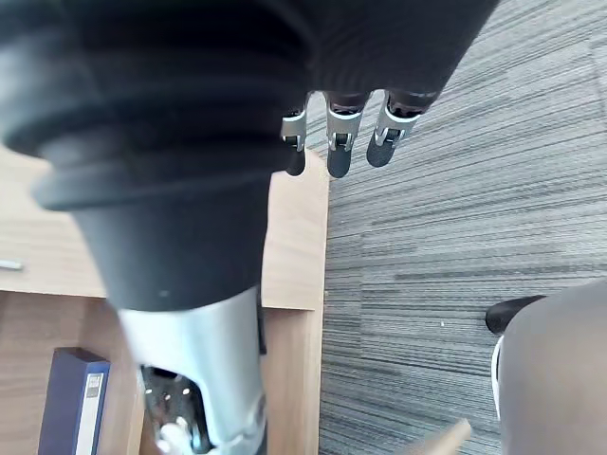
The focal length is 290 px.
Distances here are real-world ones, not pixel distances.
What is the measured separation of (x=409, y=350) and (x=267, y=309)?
1.330 ft

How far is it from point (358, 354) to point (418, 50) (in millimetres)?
747

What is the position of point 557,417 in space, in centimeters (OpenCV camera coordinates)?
(17.7, 12.1, 18.7)

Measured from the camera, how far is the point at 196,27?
0.149 feet

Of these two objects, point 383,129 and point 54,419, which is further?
point 54,419

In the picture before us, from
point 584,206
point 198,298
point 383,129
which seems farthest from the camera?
point 584,206

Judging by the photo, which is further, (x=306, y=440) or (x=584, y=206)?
(x=306, y=440)

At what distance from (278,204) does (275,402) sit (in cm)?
53.1

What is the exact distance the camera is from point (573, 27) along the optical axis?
0.559 meters

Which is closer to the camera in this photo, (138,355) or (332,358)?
(138,355)

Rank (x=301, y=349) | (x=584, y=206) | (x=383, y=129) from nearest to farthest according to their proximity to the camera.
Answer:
(x=383, y=129) → (x=584, y=206) → (x=301, y=349)

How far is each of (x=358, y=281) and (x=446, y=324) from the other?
0.233 meters

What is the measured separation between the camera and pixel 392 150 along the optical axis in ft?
0.561

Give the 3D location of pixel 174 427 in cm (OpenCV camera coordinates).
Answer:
(-2.9, 4.5, 6.8)

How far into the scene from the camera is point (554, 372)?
193mm

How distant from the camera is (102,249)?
0.061 m

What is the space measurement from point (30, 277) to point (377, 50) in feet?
1.497

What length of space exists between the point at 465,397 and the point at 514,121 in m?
0.577

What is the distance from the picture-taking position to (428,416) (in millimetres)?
588

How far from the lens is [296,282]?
0.749 meters

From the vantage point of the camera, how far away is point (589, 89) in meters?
0.524

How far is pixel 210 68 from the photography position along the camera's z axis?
4.8 cm

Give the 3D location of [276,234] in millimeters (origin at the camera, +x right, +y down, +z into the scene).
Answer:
(-46, -10, 704)
